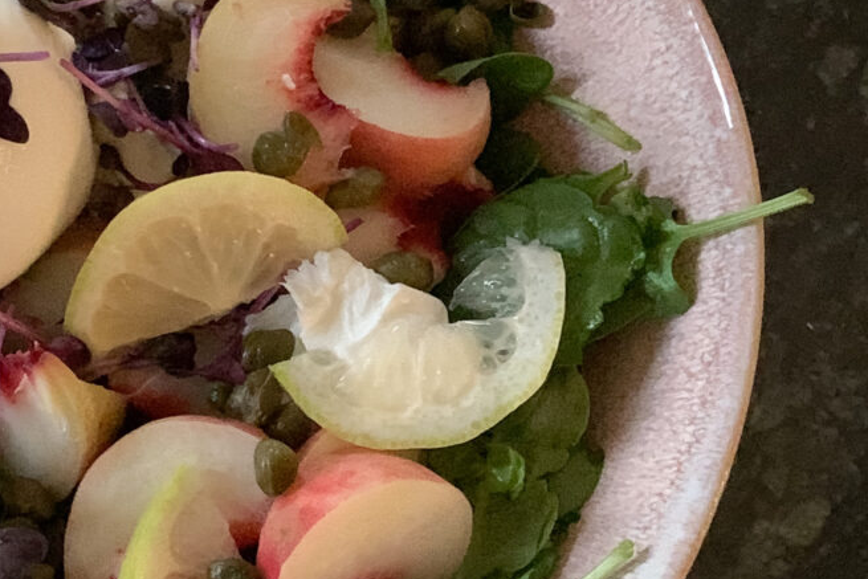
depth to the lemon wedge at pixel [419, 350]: 358 millimetres
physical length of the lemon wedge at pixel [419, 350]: 54 millimetres
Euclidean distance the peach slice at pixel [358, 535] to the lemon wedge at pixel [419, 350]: 36 millimetres
